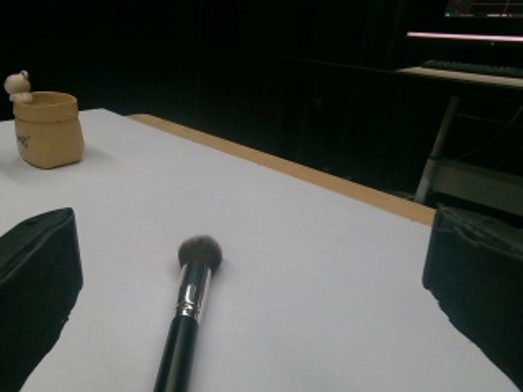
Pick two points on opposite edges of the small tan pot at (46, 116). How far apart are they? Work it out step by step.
Actual size ≈ 7.2 cm
Edges: (15, 133), (78, 124)
Apparent size = sqrt((78 - 15)^2 + (133 - 124)^2) = 64 px
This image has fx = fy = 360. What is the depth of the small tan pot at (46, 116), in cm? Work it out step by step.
Depth = focal length * actual size / apparent size = 360 * 7.2 / 64 = 40.5 cm
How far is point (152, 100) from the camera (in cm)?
147.1
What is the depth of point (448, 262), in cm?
7.9
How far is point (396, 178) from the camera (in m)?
2.009
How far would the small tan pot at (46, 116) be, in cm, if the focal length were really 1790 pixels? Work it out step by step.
Depth = focal length * actual size / apparent size = 1790 * 7.2 / 64 = 201.4 cm
